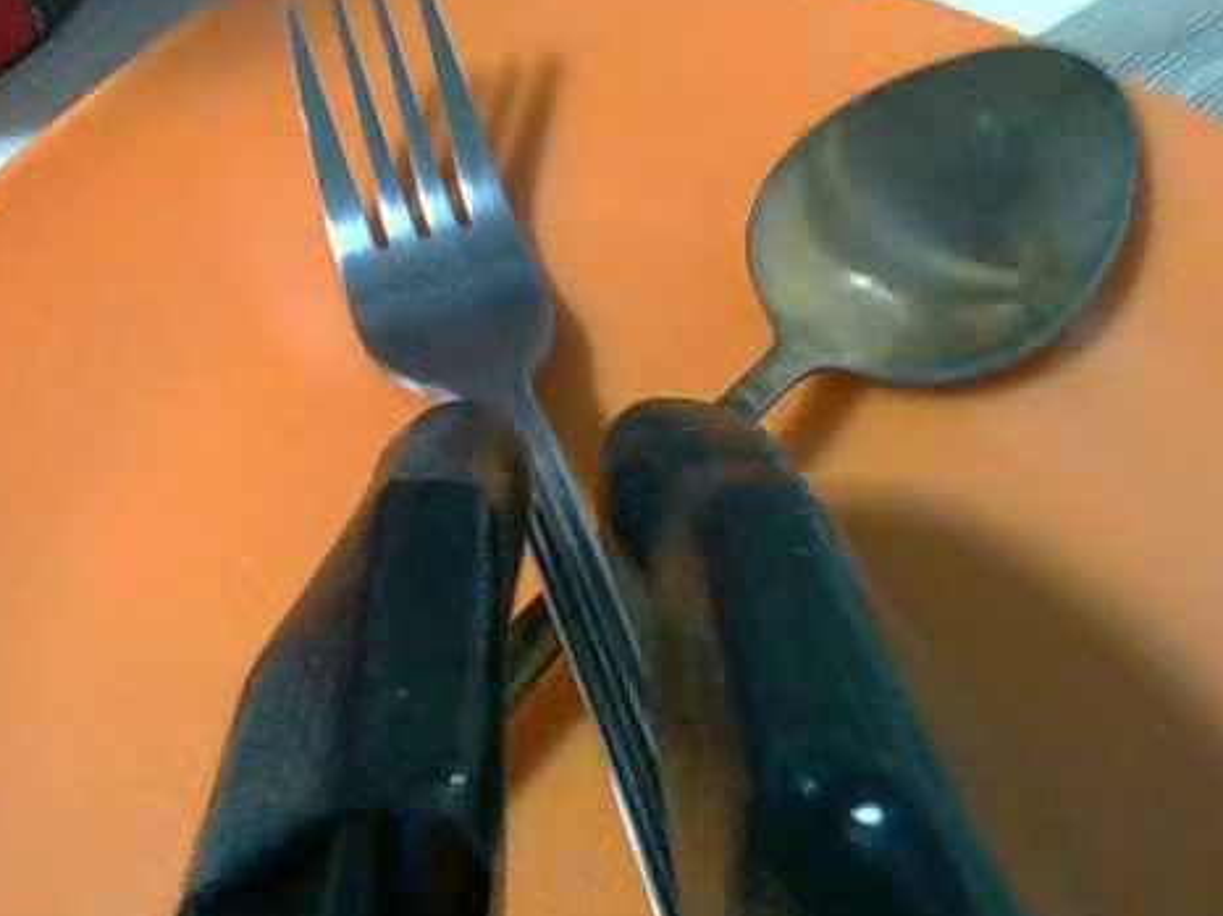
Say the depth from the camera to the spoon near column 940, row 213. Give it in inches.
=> 5.2 in.
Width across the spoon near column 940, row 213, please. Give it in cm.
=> 4.8 cm.
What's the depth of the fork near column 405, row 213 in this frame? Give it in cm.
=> 14.5 cm.
